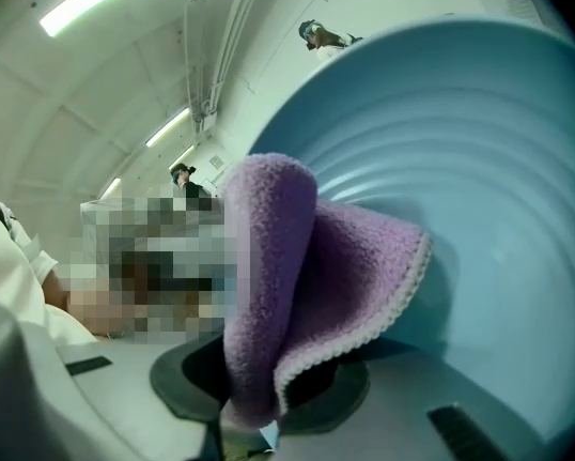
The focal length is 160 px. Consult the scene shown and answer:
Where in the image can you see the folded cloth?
[295,273]

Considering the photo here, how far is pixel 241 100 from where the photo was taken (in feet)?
11.13

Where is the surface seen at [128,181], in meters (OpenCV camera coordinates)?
(-5.036, -1.675, 3.640)

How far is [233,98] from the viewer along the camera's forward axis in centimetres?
350.0

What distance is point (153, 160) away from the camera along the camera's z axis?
420.5cm

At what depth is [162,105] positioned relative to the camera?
109.19 inches

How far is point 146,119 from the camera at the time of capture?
2.66m

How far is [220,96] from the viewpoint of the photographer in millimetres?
3672

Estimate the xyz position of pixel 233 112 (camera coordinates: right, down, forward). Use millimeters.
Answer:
(-1487, -3488, 3988)

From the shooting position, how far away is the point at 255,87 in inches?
110.62

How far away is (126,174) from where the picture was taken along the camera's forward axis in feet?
10.99

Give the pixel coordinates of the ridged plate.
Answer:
(503, 183)
